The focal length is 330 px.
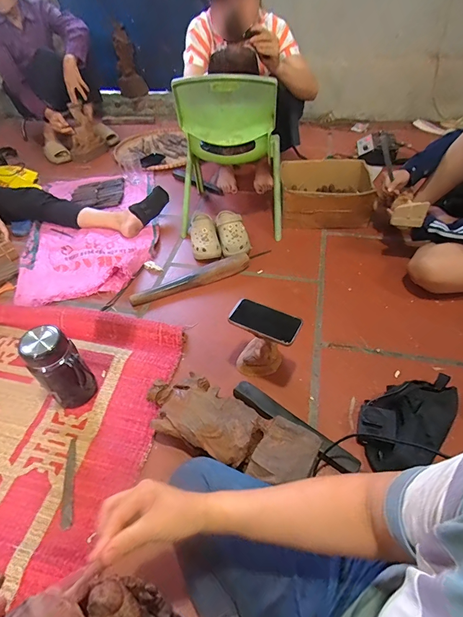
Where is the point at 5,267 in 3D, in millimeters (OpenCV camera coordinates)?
(-717, -129, 1053)

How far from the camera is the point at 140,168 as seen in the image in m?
1.477

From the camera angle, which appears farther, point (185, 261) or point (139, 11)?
point (139, 11)

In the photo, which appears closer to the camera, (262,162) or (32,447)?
(32,447)

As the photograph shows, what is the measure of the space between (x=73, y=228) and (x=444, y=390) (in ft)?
4.261

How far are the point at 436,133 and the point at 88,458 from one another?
6.674 feet

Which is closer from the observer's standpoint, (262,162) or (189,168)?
(189,168)

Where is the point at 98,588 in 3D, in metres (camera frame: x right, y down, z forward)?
(-0.130, 0.273, 0.324)

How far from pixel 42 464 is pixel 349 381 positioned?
2.334 ft

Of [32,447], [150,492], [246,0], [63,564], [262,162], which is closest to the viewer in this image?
[150,492]

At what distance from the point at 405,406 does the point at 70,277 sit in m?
1.016

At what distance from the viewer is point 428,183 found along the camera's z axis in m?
1.073

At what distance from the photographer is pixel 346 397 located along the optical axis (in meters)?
0.785

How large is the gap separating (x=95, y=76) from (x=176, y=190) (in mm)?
1290

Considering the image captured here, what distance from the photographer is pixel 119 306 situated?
1001 mm

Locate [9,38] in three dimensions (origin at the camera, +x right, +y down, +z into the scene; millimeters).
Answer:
(-1014, -1232, 1518)

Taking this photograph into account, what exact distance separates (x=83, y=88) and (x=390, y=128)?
4.973 feet

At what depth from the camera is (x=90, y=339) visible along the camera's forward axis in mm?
933

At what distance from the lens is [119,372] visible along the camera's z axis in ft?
2.772

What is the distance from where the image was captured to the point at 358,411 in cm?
74.1

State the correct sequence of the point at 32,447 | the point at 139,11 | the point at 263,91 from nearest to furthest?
1. the point at 32,447
2. the point at 263,91
3. the point at 139,11

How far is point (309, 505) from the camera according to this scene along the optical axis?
36.8 centimetres

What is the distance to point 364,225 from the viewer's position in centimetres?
119.0
